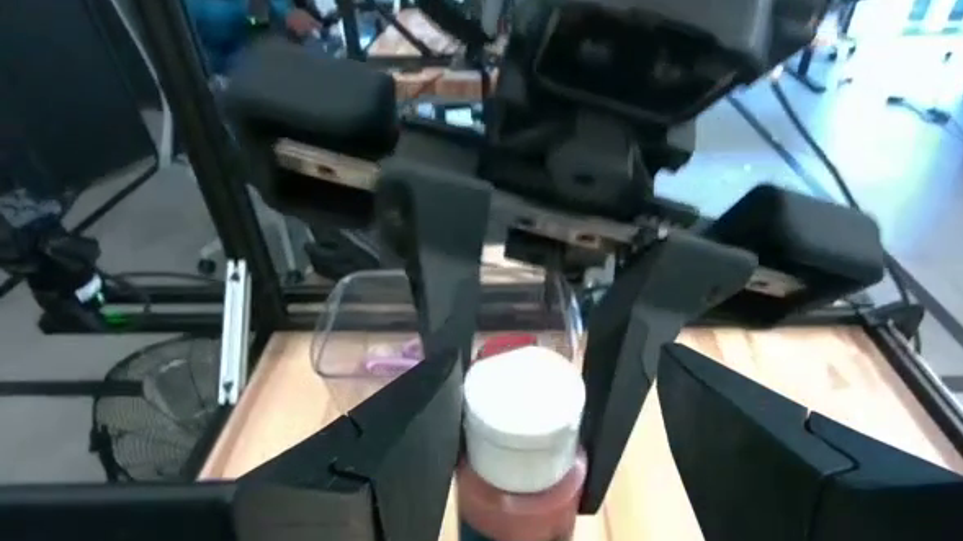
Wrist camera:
Spatially speaking, is the gripper on the right-hand side of the paint bottle at 520,469? Yes.
Could you work out how the paint bottle at 520,469 must move to reach the white cap at 535,433, in terms of the camera's left/right, up/down and forward/back? [cm] 0.3 cm to the right, 0.8 cm up, 0.4 cm back.
